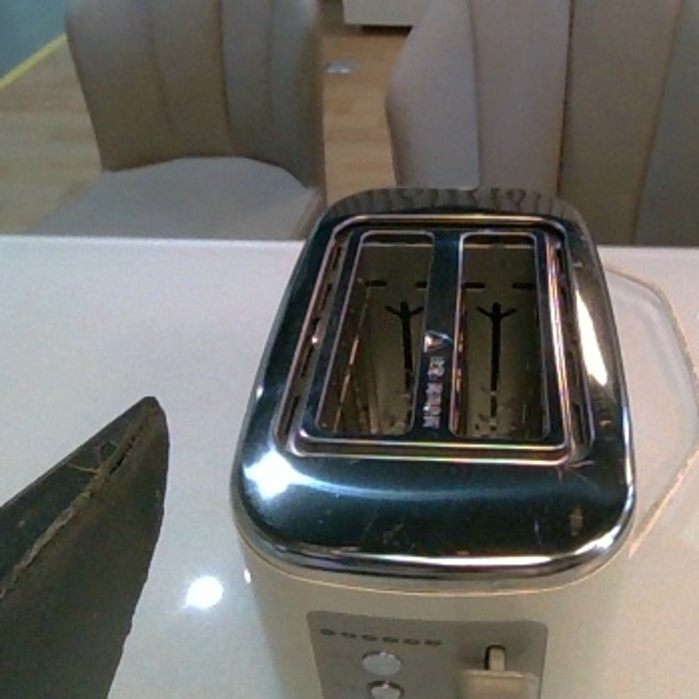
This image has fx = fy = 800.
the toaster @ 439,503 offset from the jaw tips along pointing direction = 12.4cm
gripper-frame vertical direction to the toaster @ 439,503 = down
